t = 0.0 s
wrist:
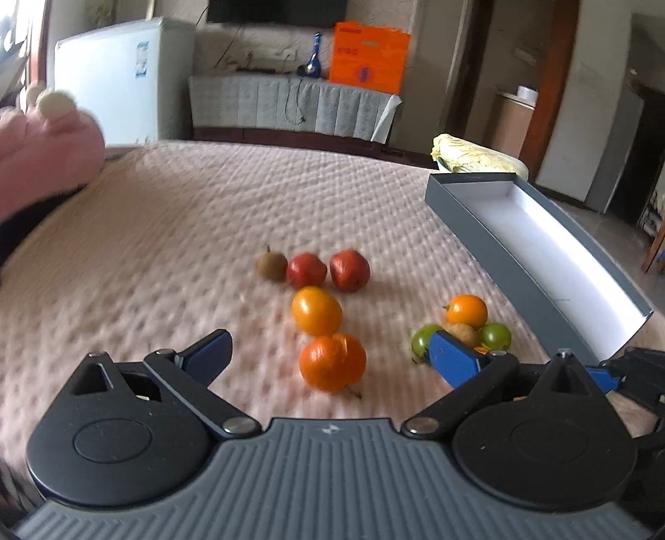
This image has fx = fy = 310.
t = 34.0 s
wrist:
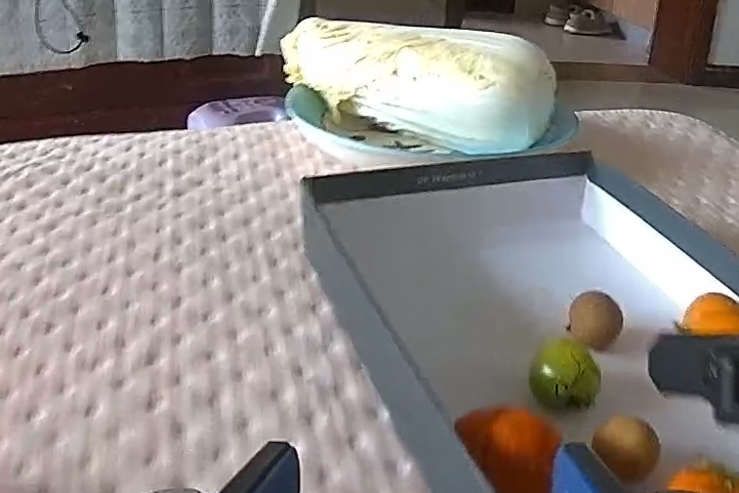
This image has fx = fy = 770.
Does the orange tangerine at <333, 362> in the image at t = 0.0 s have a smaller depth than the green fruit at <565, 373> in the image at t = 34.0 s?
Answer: yes
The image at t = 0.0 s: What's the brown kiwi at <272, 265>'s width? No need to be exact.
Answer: 1 in
